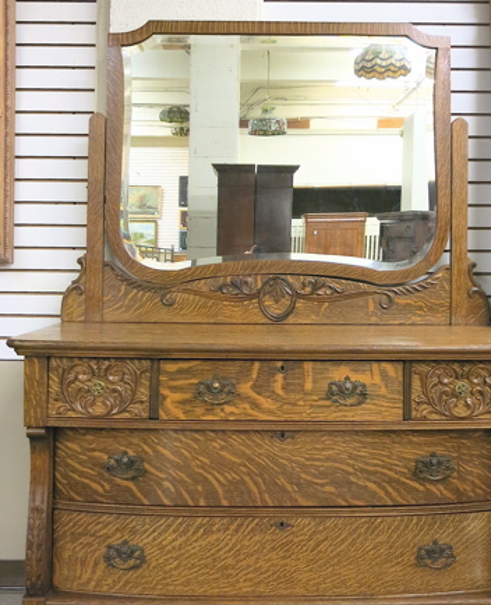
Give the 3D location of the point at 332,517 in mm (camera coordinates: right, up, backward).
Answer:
(254, -627, -2163)

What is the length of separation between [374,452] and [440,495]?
0.24 m

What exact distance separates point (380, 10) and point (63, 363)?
190 cm

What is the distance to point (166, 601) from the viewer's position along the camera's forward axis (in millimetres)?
2139

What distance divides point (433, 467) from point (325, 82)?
1486mm

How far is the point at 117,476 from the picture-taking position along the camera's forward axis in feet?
7.20

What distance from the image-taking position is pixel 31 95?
3106mm

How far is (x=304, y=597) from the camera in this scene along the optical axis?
7.02 feet

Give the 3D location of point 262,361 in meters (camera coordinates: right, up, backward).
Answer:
(0.05, -0.17, -2.16)

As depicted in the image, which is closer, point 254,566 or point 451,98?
point 254,566

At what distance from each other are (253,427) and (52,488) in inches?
24.3

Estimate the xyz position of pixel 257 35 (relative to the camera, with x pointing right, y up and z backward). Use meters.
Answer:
(0.05, 1.00, -2.90)

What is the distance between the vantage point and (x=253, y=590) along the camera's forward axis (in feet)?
7.04

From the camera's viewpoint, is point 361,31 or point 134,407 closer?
point 134,407

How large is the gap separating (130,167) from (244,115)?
1.54ft

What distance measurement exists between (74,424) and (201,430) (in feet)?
1.19

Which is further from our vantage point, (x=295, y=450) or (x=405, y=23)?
(x=405, y=23)

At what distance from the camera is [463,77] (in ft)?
9.94

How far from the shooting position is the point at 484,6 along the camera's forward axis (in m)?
3.04

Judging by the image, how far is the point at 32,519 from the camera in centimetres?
215

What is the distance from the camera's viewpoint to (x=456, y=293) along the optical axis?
9.28 feet
